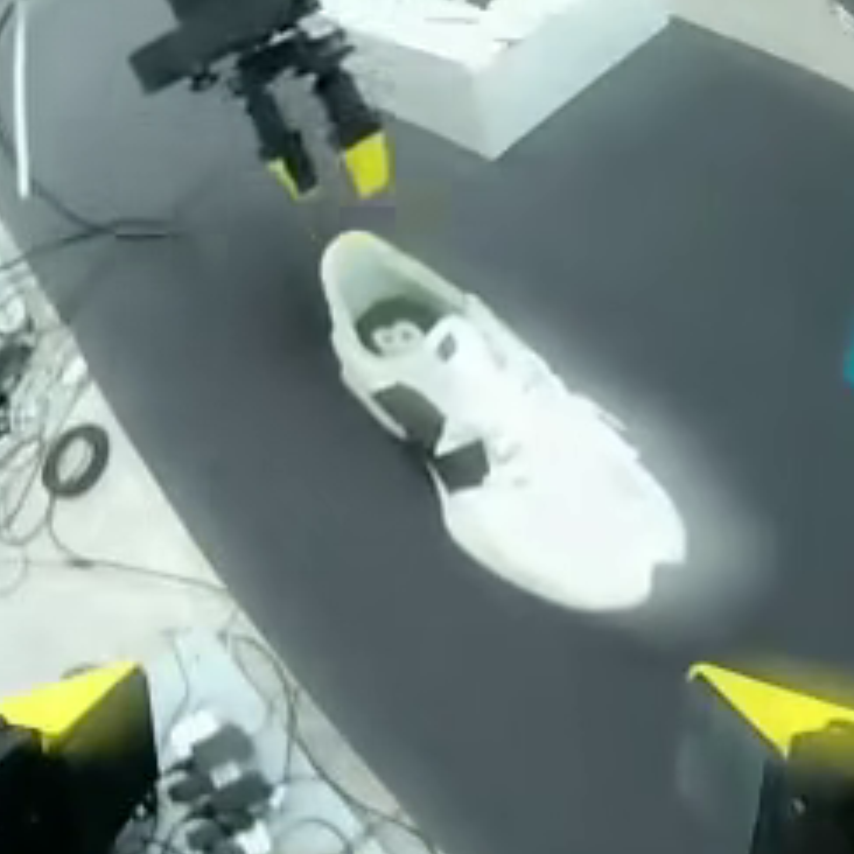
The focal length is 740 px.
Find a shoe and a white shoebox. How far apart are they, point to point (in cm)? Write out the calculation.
Shoe: pixel (547, 498), depth ≈ 39.6 cm
White shoebox: pixel (470, 71), depth ≈ 56.4 cm
Gap across the image ≈ 32.8 cm
Depth gap = 56.4 - 39.6 = 16.8 cm
Straight-line distance = sqrt(gap across the image^2 + depth gap^2) = sqrt(32.8^2 + 16.8^2) = 36.9 cm
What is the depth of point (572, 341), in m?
0.525
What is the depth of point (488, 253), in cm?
58.7
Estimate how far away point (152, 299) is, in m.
0.668
